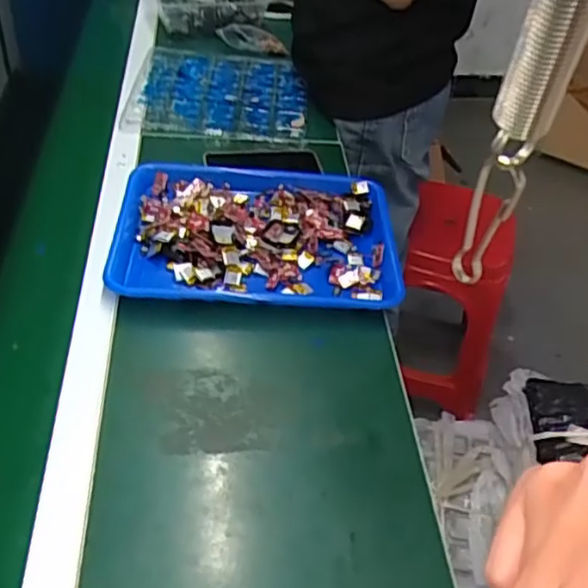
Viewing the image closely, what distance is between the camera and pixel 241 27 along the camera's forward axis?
1218mm

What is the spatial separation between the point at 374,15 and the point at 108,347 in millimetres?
556

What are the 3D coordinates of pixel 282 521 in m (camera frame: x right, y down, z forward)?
(-0.010, 0.193, 0.562)

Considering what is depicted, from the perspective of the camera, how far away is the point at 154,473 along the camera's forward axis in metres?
0.585

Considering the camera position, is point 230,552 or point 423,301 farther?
point 423,301

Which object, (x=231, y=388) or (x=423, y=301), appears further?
(x=423, y=301)

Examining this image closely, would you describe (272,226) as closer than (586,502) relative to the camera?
No

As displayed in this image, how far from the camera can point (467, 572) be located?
3.432ft

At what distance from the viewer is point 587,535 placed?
212 millimetres

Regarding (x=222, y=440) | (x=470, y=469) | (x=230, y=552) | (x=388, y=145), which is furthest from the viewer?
(x=470, y=469)

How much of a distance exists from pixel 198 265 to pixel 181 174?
171 millimetres

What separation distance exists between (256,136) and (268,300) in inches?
14.70

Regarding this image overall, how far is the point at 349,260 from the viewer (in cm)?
80.1

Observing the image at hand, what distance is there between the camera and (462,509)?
111.8 centimetres

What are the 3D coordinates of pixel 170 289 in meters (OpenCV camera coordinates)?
(-0.134, -0.005, 0.723)

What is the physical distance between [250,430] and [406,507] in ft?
0.516

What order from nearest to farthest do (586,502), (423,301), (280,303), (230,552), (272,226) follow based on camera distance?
(586,502), (230,552), (280,303), (272,226), (423,301)

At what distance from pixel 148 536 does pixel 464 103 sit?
231.3 centimetres

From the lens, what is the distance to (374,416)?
0.650 metres

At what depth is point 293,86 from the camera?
3.634 feet

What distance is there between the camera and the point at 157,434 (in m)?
0.612

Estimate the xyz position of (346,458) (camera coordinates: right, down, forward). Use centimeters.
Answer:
(4.9, 15.2, 61.7)

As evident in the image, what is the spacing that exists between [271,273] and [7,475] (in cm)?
35.0
